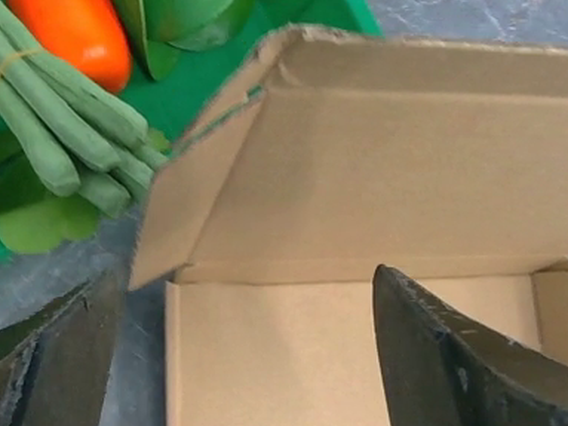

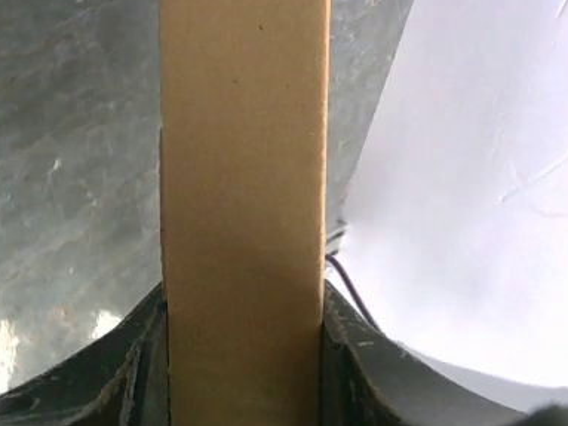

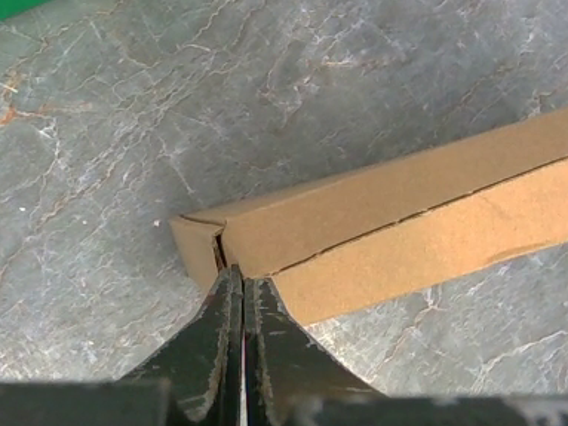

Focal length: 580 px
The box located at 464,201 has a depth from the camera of 6.9 inches.
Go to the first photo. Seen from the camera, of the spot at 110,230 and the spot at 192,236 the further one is the spot at 110,230.
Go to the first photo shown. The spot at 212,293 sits 10.6 inches from the camera.
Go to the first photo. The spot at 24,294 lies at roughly 9.7 inches from the camera.
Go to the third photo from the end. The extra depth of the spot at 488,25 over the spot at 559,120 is 10.6 inches.
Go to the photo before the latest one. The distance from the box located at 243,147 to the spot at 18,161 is 6.7 inches.
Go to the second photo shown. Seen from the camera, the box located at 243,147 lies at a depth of 4.1 inches.
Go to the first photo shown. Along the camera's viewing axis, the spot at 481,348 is 3.7 inches out.
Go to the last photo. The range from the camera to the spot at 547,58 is 13.5 inches.
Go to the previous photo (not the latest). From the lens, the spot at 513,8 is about 28.2 inches away.
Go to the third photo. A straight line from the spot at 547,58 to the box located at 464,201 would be 8.4 inches long.
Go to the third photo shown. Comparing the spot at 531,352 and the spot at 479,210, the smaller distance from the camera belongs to the spot at 479,210.
